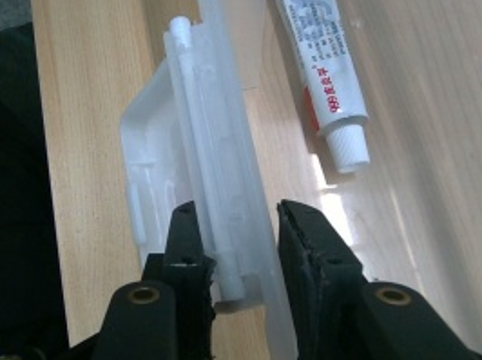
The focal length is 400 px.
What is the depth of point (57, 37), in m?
0.204
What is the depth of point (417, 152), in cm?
17.4
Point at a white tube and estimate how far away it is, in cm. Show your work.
Position in the image: (310, 13)
Endpoints: (304, 84), (353, 71)
Span in the image = √((353 - 304)² + (84 - 71)²) = 51 px
Real span ≈ 2.0 cm
Distance = focal length · real span / span in the image = 400 · 2.0 / 51 = 15.7 cm
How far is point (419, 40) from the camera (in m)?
0.184
